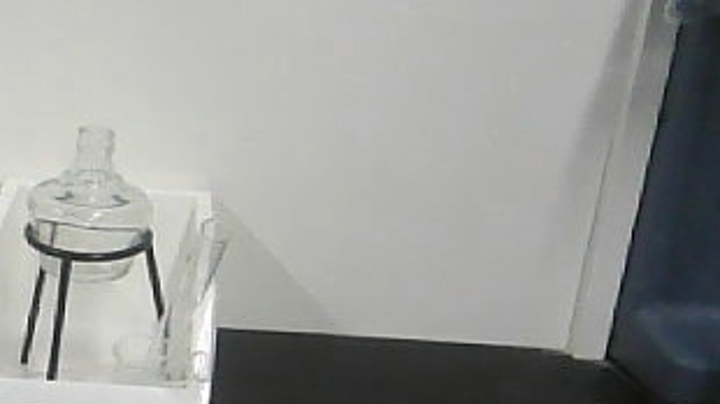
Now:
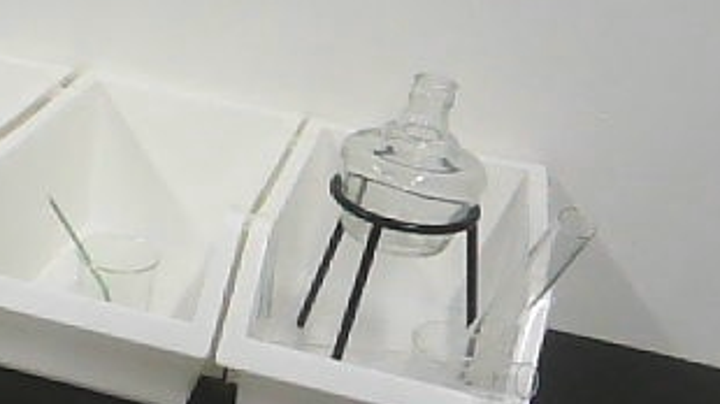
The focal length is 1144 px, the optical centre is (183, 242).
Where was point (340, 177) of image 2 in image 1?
[31, 225]
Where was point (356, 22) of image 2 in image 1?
[30, 88]
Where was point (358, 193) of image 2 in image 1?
[50, 236]
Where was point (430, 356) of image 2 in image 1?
[132, 363]
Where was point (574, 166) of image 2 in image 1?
[233, 186]
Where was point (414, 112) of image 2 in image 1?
[83, 160]
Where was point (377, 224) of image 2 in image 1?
[66, 258]
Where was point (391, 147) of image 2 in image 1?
[69, 192]
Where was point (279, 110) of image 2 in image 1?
out of view
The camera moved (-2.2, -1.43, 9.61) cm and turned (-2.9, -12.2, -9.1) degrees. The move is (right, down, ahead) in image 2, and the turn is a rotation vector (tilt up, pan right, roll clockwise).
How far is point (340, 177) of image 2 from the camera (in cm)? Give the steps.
Match in image 1: (31, 225)
Lens distortion: small
Without the rotation = (31, 225) rotated by (2.9, 12.2, 9.1) degrees = (284, 163)
Shift in x = 284 - 340 = -56 px
Pixels from centre = 284 - 183 = 101 px
Depth = (focal length * move right - pixels from centre * move ahead) / shift = (1144 * (-2.2) - 101 * 9.61) / (-56) = (-2516.8 - 970.61) / (-56) = -3487.41 / (-56) = 62.3 cm
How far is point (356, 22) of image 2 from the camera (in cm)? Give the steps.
Match in image 1: (30, 88)
Lens distortion: small
Without the rotation = (30, 88) rotated by (2.9, 12.2, 9.1) degrees = (305, 26)
Shift in x = 305 - 356 = -51 px
Pixels from centre = 305 - 183 = 122 px
Depth = (focal length * move right - pixels from centre * move ahead) / shift = (1144 * (-2.2) - 122 * 9.61) / (-51) = (-2516.8 - 1172.42) / (-51) = -3689.22 / (-51) = 72.3 cm
